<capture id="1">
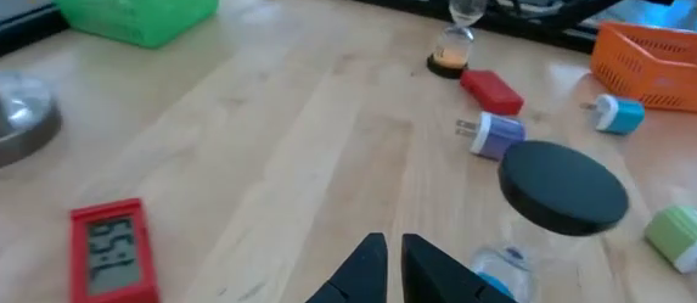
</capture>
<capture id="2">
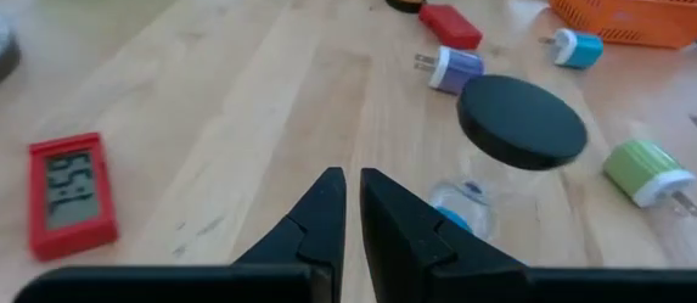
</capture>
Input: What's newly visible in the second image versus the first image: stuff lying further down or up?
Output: down
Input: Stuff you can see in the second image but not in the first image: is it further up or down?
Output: down
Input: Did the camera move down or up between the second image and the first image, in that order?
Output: up
